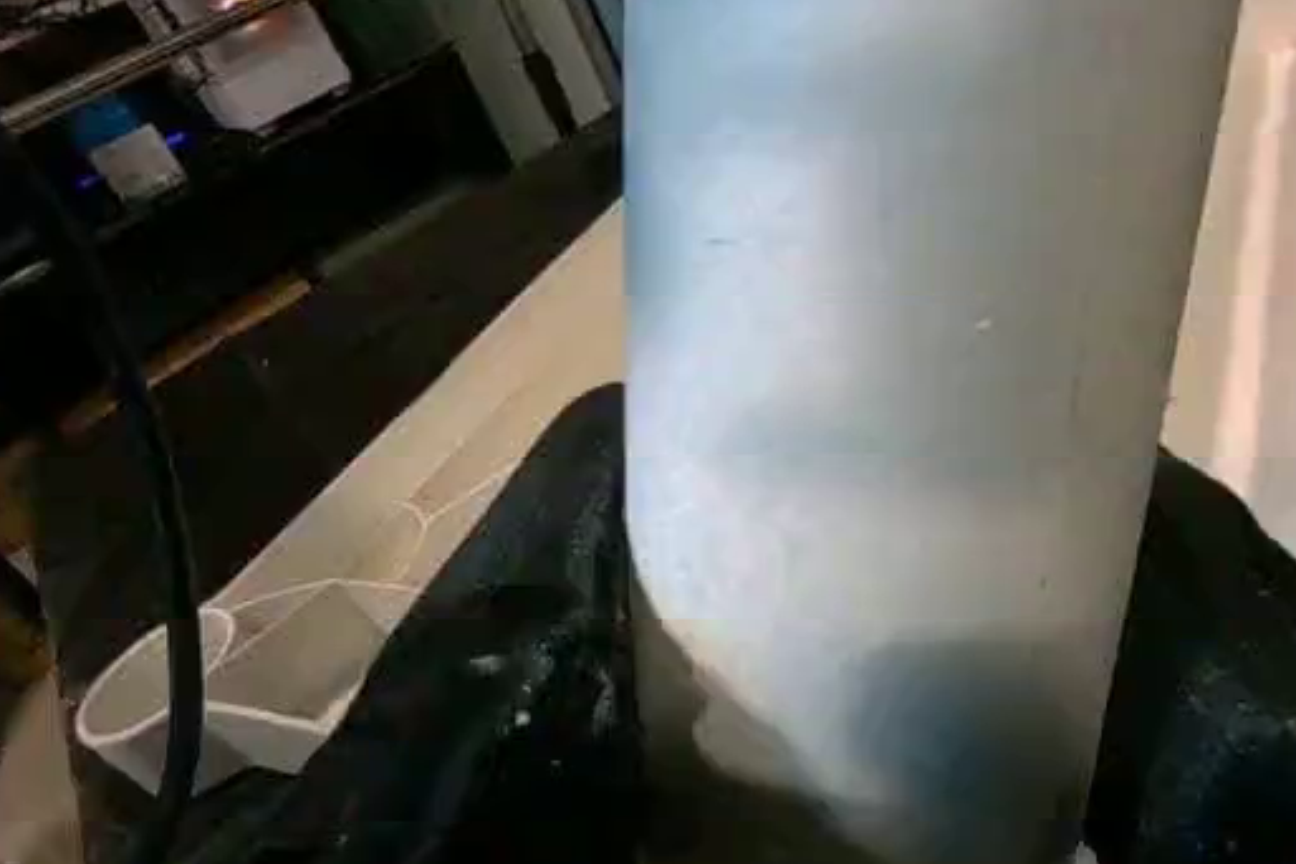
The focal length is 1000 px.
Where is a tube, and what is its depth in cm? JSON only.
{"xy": [898, 274], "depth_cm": 5.9}
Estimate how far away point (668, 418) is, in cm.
7.0
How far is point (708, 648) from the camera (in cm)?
7.3
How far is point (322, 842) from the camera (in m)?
0.056
